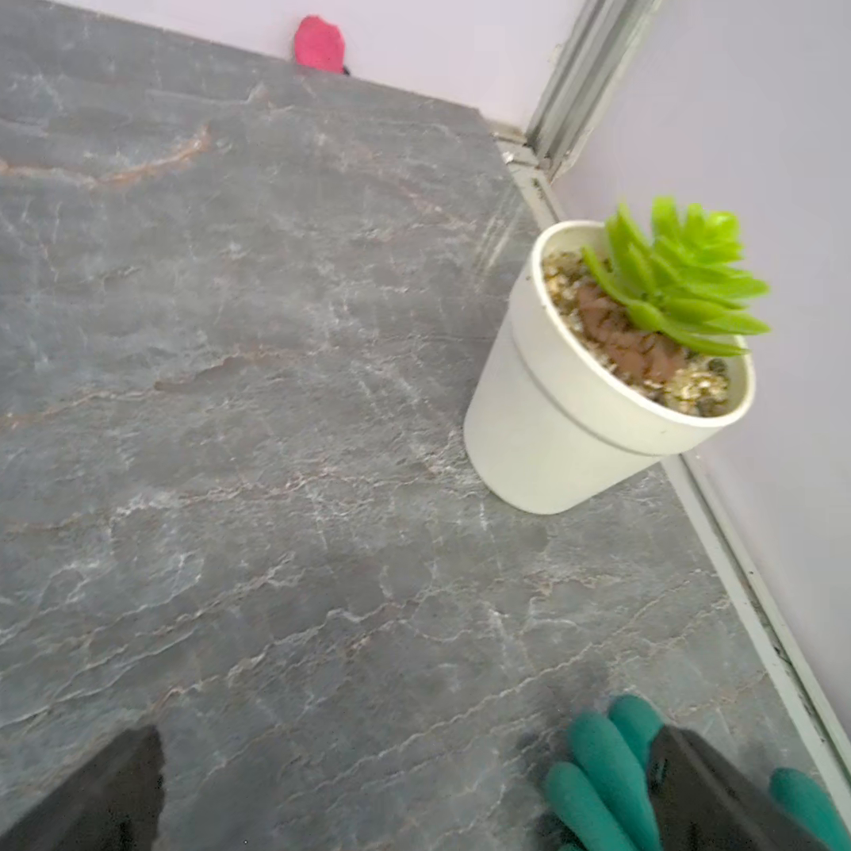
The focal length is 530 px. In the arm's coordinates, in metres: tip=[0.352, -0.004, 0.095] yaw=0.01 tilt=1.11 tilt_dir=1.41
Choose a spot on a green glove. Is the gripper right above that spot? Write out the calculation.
Green glove: pixel (608, 788)
Where the gripper would land: (316, 809)
Error right in the picture ≈ 0.090 m
Error up in the picture ≈ 0.007 m
Picture right, in the arm's axes = (cos(yaw), sin(yaw)) = (cos(0.01), sin(0.01)) = (1.000, 0.010)
Picture up, in the arm's axes = (-sin(yaw), cos(yaw)) = (-0.010, 1.000)
Move = error right × picture right + error up × picture up = 0.090 × (1.000, 0.010) + 0.007 × (-0.010, 1.000) = (0.090, 0.008) m
New position = tip + move = (0.352, -0.004) + (0.090, 0.008) = (0.442, 0.004) m
Distance to move = √(0.090² + 0.008²) = 0.090 m
Lined up (within 0.02 m)? 0.090 ≥ 0.02, so no
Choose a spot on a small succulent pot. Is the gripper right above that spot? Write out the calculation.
Small succulent pot: pixel (561, 412)
Where the gripper would land: (316, 809)
Error right in the picture ≈ 0.065 m
Error up in the picture ≈ 0.110 m
Picture right, in the arm's axes = (cos(yaw), sin(yaw)) = (cos(0.01), sin(0.01)) = (1.000, 0.010)
Picture up, in the arm's axes = (-sin(yaw), cos(yaw)) = (-0.010, 1.000)
Move = error right × picture right + error up × picture up = 0.065 × (1.000, 0.010) + 0.110 × (-0.010, 1.000) = (0.064, 0.111) m
New position = tip + move = (0.352, -0.004) + (0.064, 0.111) = (0.416, 0.107) m
Distance to move = √(0.064² + 0.111²) = 0.128 m
Lined up (within 0.02 m)? 0.128 ≥ 0.02, so no
